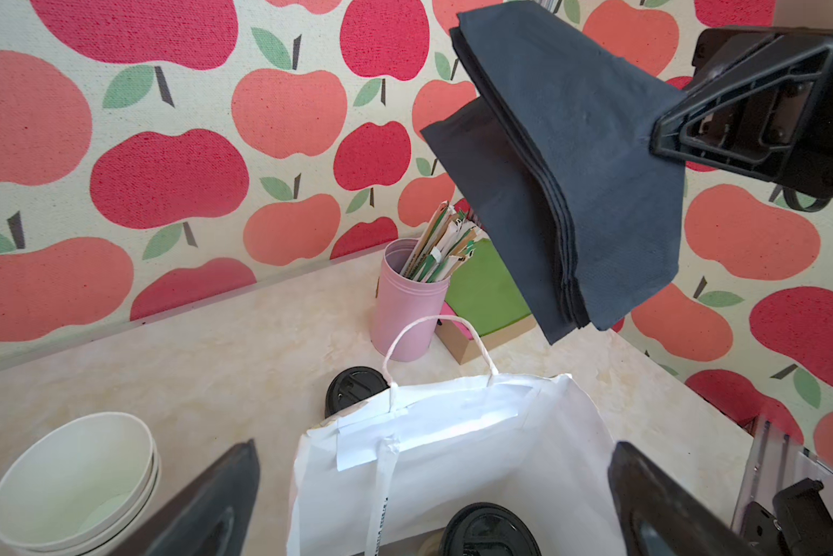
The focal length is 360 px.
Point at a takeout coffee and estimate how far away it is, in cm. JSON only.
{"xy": [492, 546], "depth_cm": 30.2}
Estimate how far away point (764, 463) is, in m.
0.60
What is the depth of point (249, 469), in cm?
9.1
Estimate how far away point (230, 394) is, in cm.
48.7
